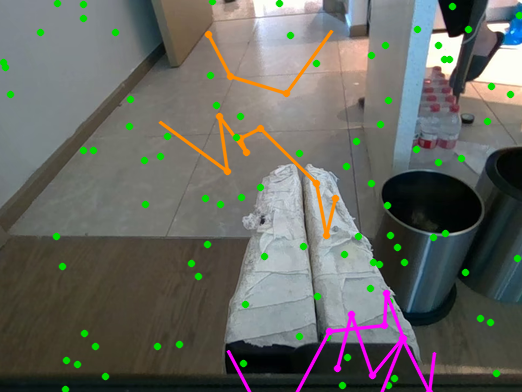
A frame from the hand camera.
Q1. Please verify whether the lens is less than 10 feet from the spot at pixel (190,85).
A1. yep

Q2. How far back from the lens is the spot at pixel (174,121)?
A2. 6 feet

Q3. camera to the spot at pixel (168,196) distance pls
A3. 4 feet

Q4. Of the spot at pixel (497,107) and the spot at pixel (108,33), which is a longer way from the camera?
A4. the spot at pixel (108,33)

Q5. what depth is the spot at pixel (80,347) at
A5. 3 feet

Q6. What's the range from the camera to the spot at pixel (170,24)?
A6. 7 feet

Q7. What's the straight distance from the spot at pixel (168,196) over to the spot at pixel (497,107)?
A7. 5 feet

